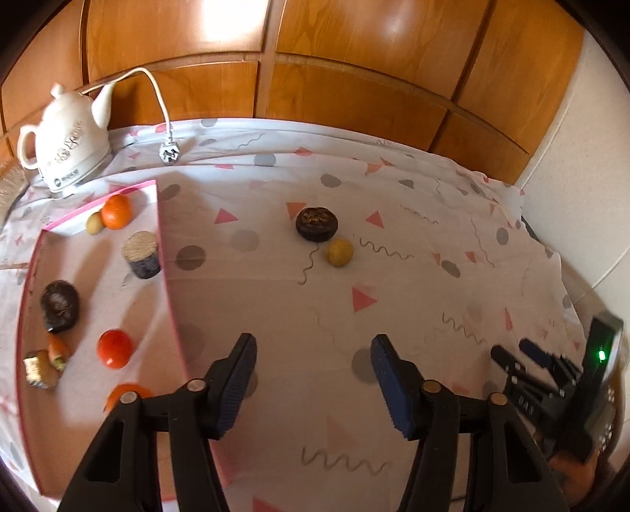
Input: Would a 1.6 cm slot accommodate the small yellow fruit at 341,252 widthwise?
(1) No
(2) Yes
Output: 1
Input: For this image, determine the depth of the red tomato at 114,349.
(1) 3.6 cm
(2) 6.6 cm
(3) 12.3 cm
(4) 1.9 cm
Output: 3
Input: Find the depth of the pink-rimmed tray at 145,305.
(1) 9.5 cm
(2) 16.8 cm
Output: 2
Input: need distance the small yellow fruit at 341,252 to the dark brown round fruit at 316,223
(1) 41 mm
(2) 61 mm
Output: 1
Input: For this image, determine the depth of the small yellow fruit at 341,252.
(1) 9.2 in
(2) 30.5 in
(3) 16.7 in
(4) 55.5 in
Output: 1
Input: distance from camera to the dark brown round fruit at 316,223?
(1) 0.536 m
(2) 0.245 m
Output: 2
